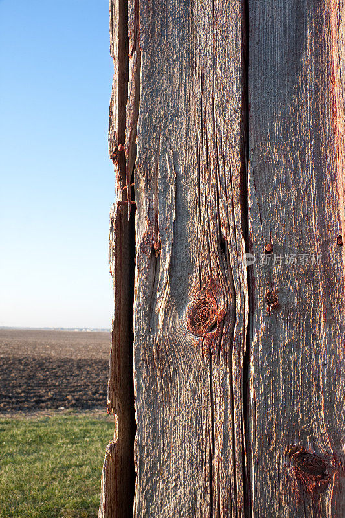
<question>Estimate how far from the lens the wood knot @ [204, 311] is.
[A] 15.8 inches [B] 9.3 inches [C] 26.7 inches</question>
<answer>[C]</answer>
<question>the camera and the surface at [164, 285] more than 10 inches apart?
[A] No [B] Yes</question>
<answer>[B]</answer>
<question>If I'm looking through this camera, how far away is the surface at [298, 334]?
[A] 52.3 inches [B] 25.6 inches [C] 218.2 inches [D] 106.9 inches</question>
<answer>[B]</answer>
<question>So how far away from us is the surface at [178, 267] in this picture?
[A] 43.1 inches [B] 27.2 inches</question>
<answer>[B]</answer>
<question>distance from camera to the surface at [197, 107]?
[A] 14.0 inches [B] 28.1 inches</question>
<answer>[B]</answer>
